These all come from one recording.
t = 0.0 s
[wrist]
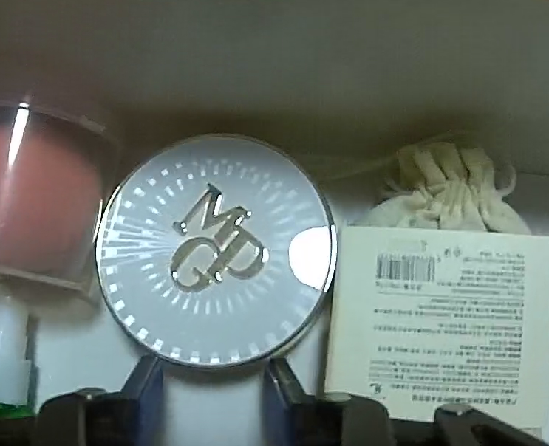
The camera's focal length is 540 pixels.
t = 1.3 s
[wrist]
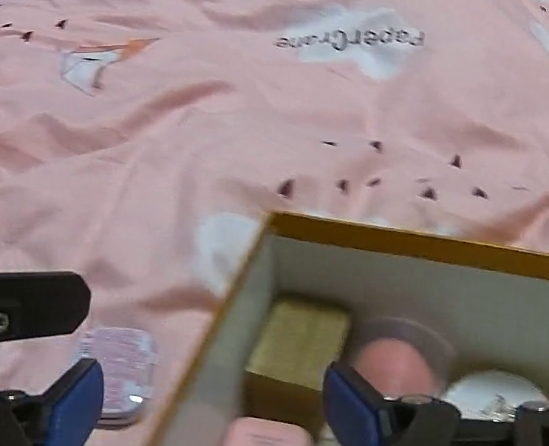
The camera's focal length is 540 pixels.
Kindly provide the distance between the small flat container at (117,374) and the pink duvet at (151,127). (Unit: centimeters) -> 24.1 cm
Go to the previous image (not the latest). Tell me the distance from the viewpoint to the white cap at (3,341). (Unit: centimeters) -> 17.4 cm
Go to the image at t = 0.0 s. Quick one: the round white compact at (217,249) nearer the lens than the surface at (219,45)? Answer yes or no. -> no
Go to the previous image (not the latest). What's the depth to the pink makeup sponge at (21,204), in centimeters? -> 15.9 cm
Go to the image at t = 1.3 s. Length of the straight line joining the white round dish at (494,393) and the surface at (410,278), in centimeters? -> 8.8 cm
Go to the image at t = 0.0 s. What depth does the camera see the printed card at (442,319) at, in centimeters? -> 15.7 cm
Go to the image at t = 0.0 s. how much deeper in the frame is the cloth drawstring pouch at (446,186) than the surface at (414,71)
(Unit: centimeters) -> 2.6 cm
